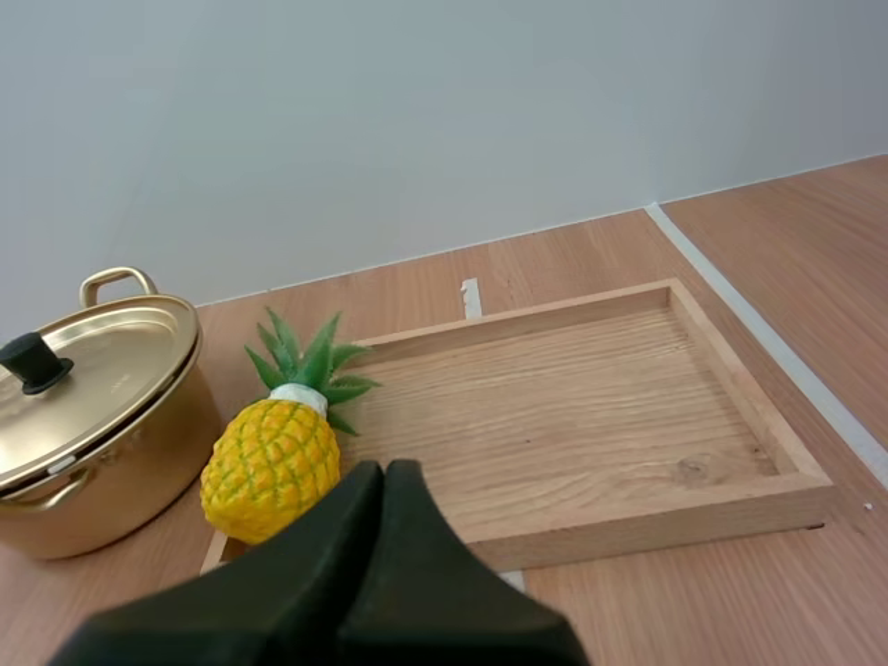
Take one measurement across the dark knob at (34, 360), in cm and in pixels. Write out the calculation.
Physical span ≈ 3.0 cm
Edge pixels: (17, 339), (53, 385)
Apparent span = √((53 − 17)² + (385 − 339)²) = 58 px
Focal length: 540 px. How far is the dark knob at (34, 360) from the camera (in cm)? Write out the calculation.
Distance = focal length × physical span / apparent span = 540 × 3.0 / 58 = 27.9 cm
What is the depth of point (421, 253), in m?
0.483
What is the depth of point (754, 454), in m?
0.234
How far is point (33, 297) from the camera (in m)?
0.495
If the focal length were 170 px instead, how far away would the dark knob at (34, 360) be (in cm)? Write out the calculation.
Distance = focal length × physical span / apparent span = 170 × 3.0 / 58 = 8.8 cm
